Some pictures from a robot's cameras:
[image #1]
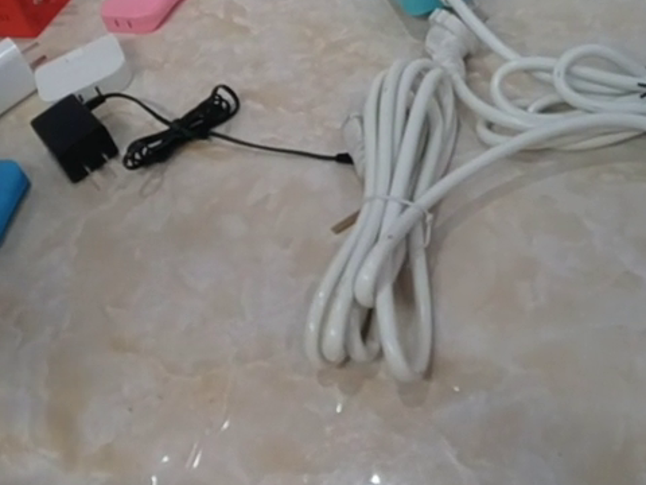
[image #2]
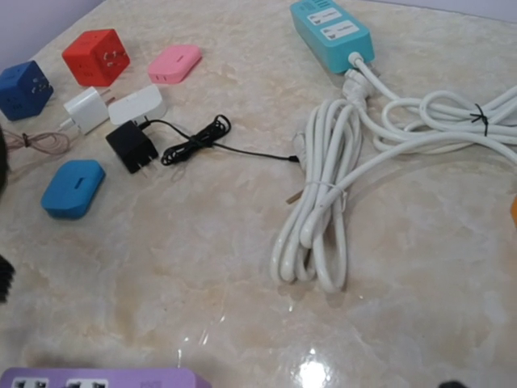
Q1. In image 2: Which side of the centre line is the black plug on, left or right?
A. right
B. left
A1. B.

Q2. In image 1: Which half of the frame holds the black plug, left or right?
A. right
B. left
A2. B.

